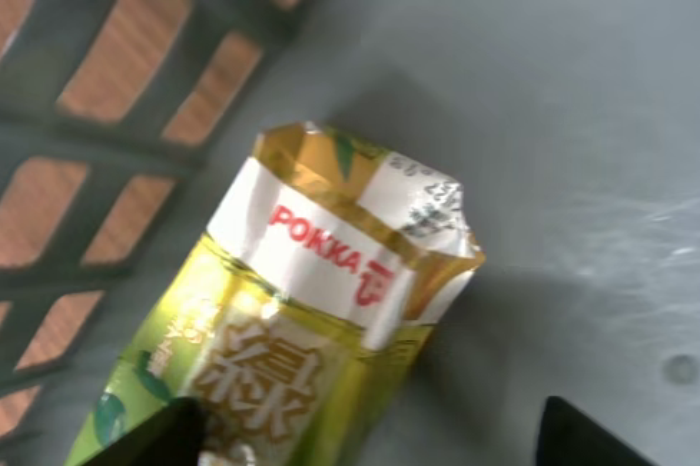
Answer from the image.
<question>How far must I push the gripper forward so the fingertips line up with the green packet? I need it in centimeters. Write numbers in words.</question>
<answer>One centimetre.</answer>
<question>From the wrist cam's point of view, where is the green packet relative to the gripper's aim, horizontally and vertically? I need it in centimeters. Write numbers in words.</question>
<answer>Left one centimetre and up five centimetres.</answer>
